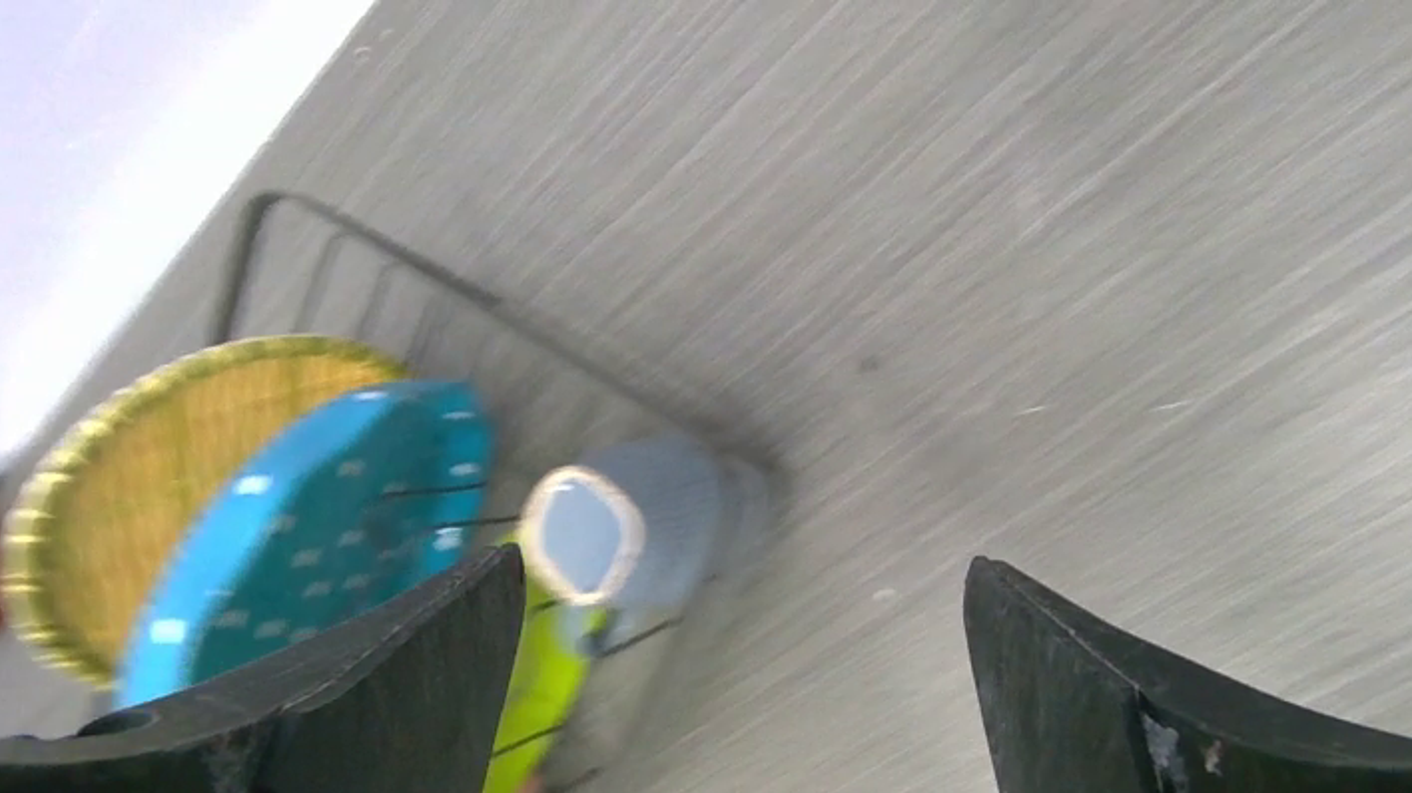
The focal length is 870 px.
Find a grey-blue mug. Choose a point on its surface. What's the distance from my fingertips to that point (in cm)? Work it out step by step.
Where the fingertips would meet: at (736, 578), depth ~ 14.9 cm
Grey-blue mug: at (623, 528), depth ~ 27.8 cm
Ahead = object depth - fingertip depth = 27.8 - 14.9 = 12.9 cm
Right of the fingertips ~ -3.9 cm
Down from the fingertips ~ -0.1 cm
Total distance = sqrt(ahead**2 + right**2 + down**2) = sqrt(12.9**2 + (-3.9)**2 + (-0.1)**2) = 13.5 cm
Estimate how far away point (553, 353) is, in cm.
42.3
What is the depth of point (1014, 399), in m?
0.334
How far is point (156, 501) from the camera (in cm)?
33.7
